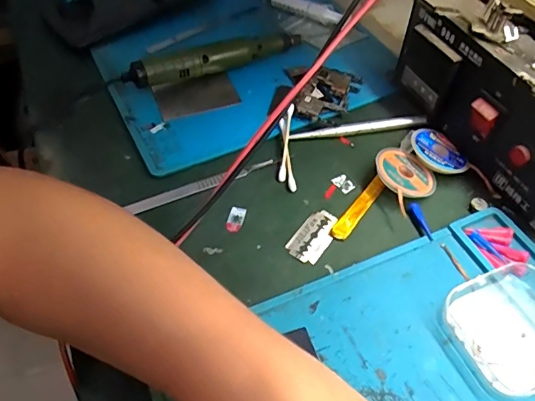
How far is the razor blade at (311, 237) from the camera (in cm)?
30.3
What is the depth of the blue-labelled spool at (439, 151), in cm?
33.7
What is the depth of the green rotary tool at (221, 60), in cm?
40.1
